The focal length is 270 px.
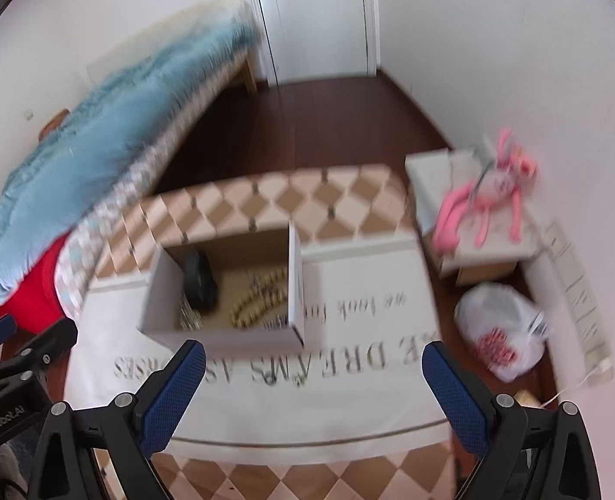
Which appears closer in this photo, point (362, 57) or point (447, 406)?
point (447, 406)

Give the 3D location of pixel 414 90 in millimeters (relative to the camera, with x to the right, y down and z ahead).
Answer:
(650, -1002, 1349)

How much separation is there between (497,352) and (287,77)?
2407mm

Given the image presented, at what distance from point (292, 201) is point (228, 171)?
996 mm

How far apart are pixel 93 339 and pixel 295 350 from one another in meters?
0.350

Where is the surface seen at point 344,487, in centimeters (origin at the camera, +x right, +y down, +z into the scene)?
(3.6, 23.7, 18.7)

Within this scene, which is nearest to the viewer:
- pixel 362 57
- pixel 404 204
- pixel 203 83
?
pixel 404 204

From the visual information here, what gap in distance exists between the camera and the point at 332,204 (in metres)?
0.409

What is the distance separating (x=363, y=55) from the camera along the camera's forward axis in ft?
5.955

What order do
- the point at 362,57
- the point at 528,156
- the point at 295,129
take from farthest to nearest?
1. the point at 362,57
2. the point at 295,129
3. the point at 528,156

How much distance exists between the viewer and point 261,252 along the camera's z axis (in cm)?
33.6

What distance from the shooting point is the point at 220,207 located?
1.459 ft

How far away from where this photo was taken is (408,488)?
0.175 meters

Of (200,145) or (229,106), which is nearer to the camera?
(200,145)

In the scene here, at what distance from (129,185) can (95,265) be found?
0.237m

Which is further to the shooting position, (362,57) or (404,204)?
(362,57)

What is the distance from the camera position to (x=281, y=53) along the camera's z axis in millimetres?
1795

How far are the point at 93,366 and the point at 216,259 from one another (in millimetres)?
281

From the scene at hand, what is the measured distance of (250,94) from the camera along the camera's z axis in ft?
6.437

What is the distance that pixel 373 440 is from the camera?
21.5 cm

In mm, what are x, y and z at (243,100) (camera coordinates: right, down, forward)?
(-520, -1219, 1892)

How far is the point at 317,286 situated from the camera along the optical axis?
1.084ft

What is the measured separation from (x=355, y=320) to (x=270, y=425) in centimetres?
15.4
